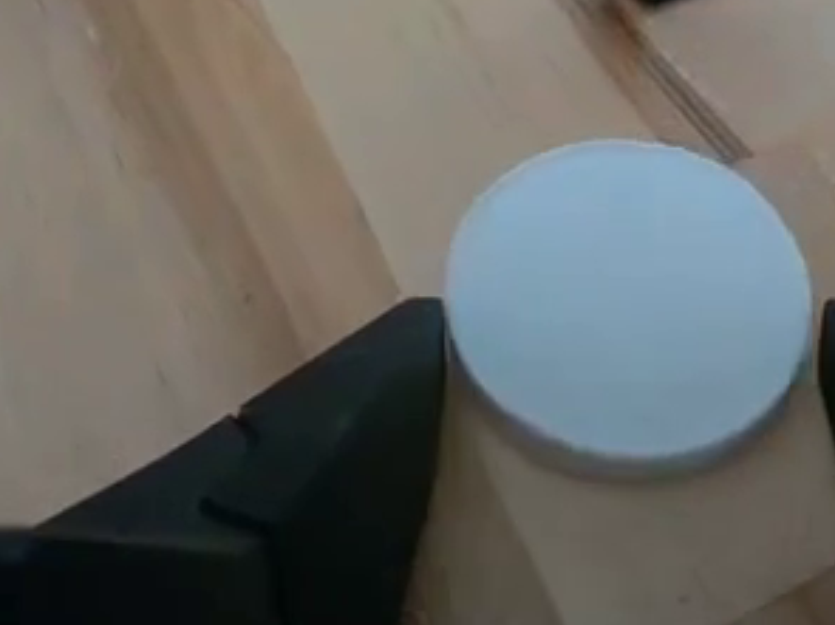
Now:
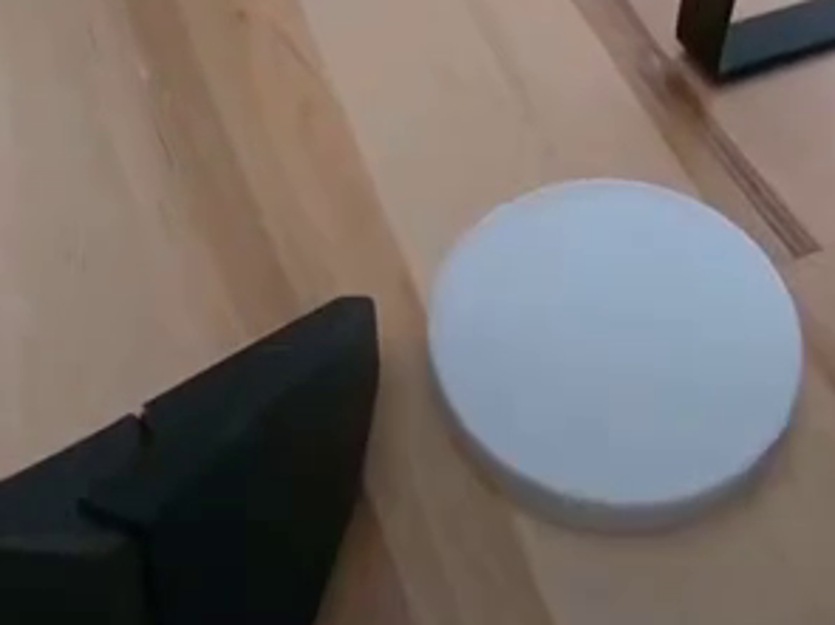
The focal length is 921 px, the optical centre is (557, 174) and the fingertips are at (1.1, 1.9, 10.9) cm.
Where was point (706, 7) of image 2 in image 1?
out of view
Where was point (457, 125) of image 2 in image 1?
[399, 63]
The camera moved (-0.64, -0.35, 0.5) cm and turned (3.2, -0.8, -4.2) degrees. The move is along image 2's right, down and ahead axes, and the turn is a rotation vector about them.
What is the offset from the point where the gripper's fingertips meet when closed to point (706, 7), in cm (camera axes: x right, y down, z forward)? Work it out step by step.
In image 1: out of view, so can't triangulate
Depth by eye ≈ 14.2 cm
Right of the camera = (x - centre x) × depth / focal length = (706 - 557) × 14.2 / 921 = 2.3 cm
Down from the camera = (y - centre y) × depth / focal length = (7 - 174) × 14.2 / 921 = -2.6 cm
Offset = (right, down, depth) - fingertips = (2.3, -2.6, 14.2) - (1.1, 1.9, 10.9) = (1.2, -4.5, 3.3) cm
Between the fingers? no
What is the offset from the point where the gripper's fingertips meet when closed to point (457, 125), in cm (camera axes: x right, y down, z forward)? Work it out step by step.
In image 1: (399, 63)
Lens distortion: small
Without the rotation = (399, 63) rotated by (-3.2, 0.8, 4.2) degrees = (420, 104)
Disparity in x = 420 - 457 = -37 px
Pixels from centre = 420 - 557 = -137 px
Depth = (focal length × move right - pixels from centre × move ahead) / disparity = (921 × (-0.64) - (-137) × 0.5) / (-37) = (-589.44 - (-68.5)) / (-37) = -520.94 / (-37) = 14.1 cm
Right of the camera = (x - centre x) × depth / focal length = (457 - 557) × 14.1 / 921 = -1.5 cm
Down from the camera = (y - centre y) × depth / focal length = (125 - 174) × 14.1 / 921 = -0.8 cm
Offset = (right, down, depth) - fingertips = (-1.5, -0.8, 14.1) - (1.1, 1.9, 10.9) = (-2.6, -2.7, 3.2) cm
Between the fingers? no
